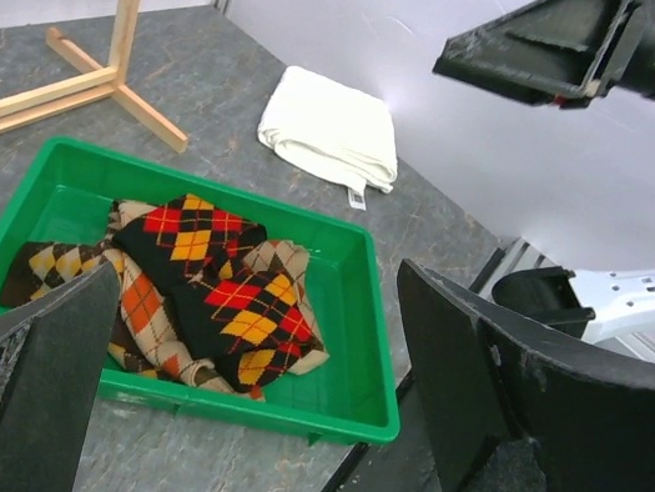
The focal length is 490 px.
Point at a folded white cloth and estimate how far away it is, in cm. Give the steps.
Location: (331, 137)
Endpoints: (270, 100), (397, 169)
Size in pixels = sqrt((397 - 270)^2 + (169 - 100)^2) = 145 px
Real size: about 22.1 cm
Depth = focal length * real size / size in pixels = 490 * 22.1 / 145 = 74.7 cm
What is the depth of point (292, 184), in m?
0.685
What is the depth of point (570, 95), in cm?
27.8
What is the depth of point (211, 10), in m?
0.955
